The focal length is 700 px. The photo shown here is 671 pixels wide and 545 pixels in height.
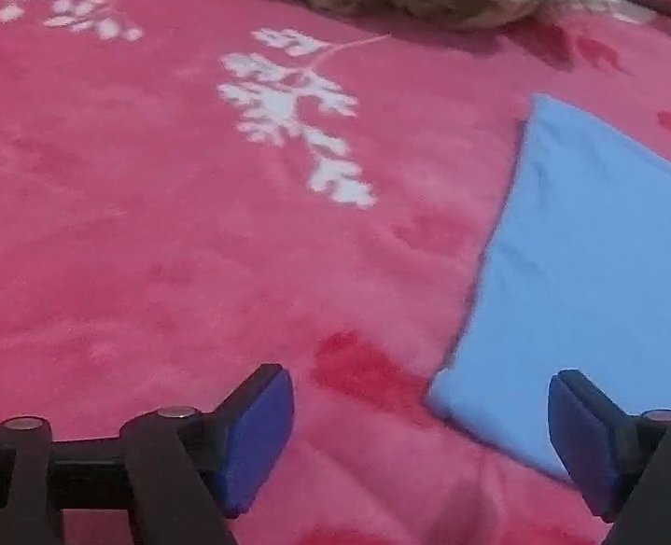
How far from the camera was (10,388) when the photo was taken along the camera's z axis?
142mm

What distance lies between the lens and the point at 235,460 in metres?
0.102

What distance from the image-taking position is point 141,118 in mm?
288

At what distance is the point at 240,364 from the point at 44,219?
0.080m

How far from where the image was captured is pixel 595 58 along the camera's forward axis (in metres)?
0.561

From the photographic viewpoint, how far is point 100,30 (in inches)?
13.32

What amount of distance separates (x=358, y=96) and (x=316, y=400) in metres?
0.221

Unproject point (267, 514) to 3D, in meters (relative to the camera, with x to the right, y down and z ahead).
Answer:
(-0.016, 0.054, 0.151)

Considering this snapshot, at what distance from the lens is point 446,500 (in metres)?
0.175

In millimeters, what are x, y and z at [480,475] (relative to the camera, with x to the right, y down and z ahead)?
(39, 57, 186)

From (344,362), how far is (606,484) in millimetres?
111

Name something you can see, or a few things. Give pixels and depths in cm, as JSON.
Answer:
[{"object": "pink bed cover", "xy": [92, 258], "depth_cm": 18.9}]

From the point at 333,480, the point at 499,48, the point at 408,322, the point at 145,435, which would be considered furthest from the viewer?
the point at 499,48

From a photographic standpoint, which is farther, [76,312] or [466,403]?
[466,403]

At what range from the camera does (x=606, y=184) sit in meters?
0.348

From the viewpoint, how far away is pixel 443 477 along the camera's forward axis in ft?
0.591

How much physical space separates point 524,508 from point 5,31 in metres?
0.319

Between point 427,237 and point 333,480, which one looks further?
point 427,237
